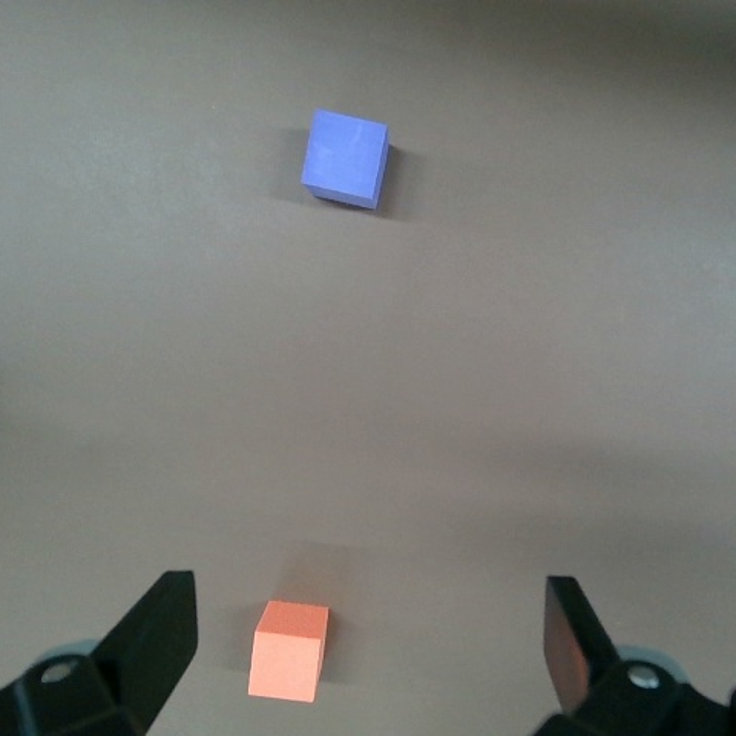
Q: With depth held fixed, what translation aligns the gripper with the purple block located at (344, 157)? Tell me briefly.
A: About 4.3cm to the left and 19.4cm up.
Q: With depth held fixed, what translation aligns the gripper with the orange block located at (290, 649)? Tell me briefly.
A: About 9.8cm to the left and 23.3cm down.
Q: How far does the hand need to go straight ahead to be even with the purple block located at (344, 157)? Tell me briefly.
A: About 33.9cm, forward only.
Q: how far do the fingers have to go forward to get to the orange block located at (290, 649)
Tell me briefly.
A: Still 34.5cm.
